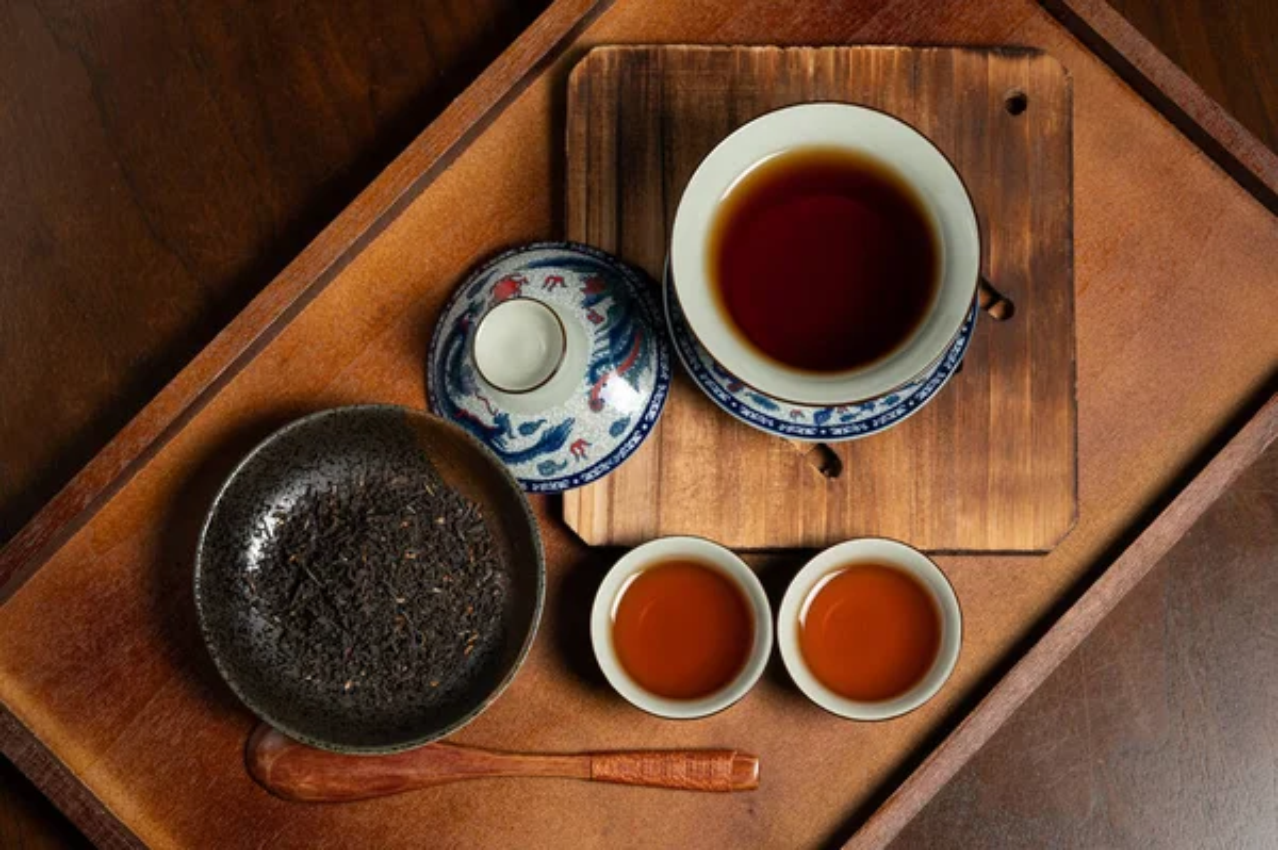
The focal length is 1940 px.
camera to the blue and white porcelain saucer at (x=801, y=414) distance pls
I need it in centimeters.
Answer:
64.7 centimeters or so.
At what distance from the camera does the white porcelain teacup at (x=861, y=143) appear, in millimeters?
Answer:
About 626 millimeters.
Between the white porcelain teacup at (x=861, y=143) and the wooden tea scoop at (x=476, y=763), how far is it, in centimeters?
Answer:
My estimate is 24.6 centimeters.
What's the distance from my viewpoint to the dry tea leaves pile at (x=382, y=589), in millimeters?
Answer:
I'd estimate 669 millimeters.
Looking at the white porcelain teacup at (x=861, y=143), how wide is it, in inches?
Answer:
I'd put it at 3.9 inches.
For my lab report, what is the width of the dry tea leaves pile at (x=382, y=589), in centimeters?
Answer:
8.4 centimeters, roughly.
